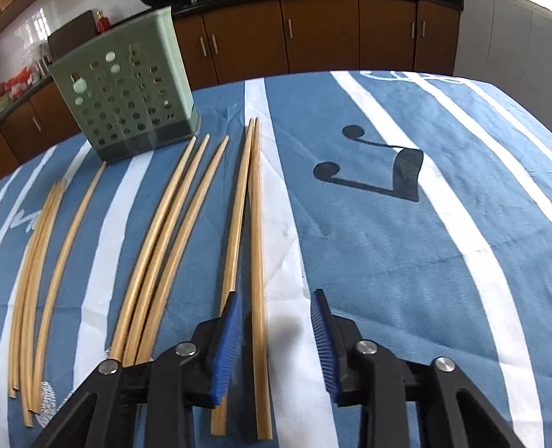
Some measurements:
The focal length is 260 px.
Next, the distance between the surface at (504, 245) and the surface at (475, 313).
65 mm.
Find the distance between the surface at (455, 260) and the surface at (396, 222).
48 mm.
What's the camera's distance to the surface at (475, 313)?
114 mm.
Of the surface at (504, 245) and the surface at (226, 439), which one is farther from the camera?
The surface at (504, 245).
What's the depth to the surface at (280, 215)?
177 mm.
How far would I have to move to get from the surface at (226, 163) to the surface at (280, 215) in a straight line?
79 mm.
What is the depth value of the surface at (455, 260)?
137 mm.
